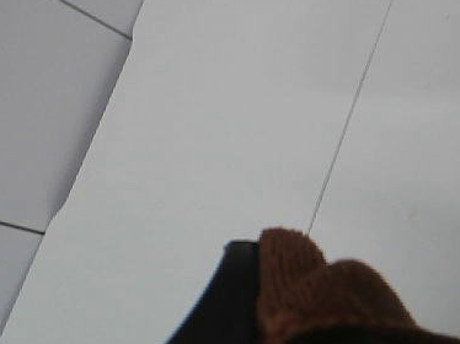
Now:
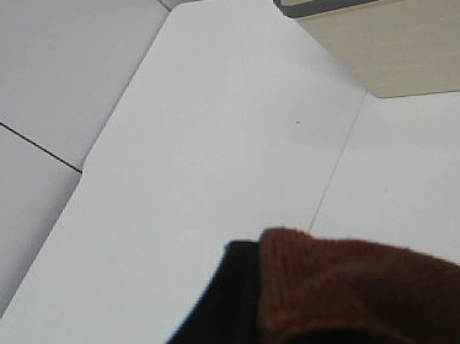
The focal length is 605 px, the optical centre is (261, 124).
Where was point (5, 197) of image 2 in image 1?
[60, 67]
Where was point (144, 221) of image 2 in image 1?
[198, 79]
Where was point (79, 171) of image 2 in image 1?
[129, 38]
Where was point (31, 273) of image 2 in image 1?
[95, 138]
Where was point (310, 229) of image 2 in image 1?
[368, 65]
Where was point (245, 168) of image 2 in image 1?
[295, 15]
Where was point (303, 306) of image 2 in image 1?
on the gripper
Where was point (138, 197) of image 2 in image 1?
[189, 56]
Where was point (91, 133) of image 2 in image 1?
out of view
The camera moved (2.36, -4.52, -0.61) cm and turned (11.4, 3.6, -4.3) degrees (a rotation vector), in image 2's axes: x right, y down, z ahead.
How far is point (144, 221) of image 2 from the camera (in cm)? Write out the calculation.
In image 1: (198, 79)
Lens distortion: small
Without the rotation = (198, 79) rotated by (-11.4, -3.6, 4.3) degrees = (158, 194)
Shift in y = 194 − 221 = -27 px
Pixels from centre = 194 − 124 = 70 px
Depth = (focal length × move down − pixels from centre × move ahead) ÷ shift = (605 × (-4.52) − 70 × (-0.61)) ÷ (-27) = (-2734.6 − (-42.7)) ÷ (-27) = -2691.9 ÷ (-27) = 99.7 cm
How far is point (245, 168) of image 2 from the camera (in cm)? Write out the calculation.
In image 1: (295, 15)
Lens distortion: small
Without the rotation = (295, 15) rotated by (-11.4, -3.6, 4.3) degrees = (260, 138)
Shift in y = 138 − 168 = -30 px
Pixels from centre = 138 − 124 = 14 px
Depth = (focal length × move down − pixels from centre × move ahead) ÷ shift = (605 × (-4.52) − 14 × (-0.61)) ÷ (-30) = (-2734.6 − (-8.54)) ÷ (-30) = -2726.06 ÷ (-30) = 90.9 cm
